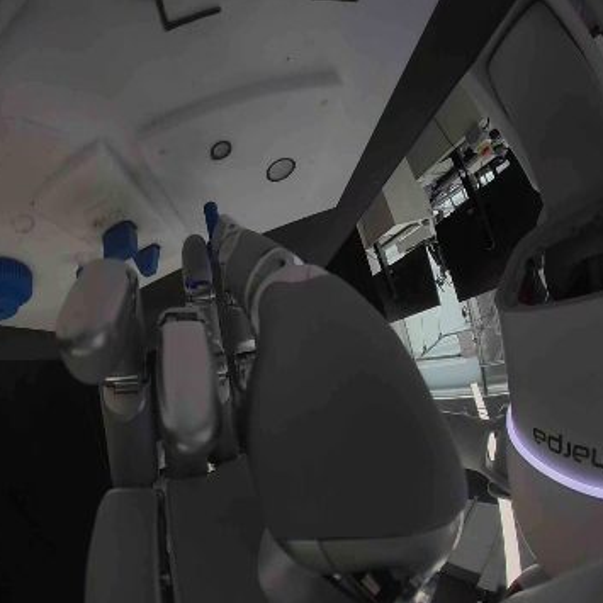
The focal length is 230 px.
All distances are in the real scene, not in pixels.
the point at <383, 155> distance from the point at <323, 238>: 17.8 cm
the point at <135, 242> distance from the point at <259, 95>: 10.9 cm
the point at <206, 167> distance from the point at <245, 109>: 4.0 cm
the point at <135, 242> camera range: 12.8 cm
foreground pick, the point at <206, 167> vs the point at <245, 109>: The point at <245, 109>
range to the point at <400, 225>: 141.2 cm
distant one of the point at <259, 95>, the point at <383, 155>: The point at <383, 155>
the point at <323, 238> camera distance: 38.0 cm
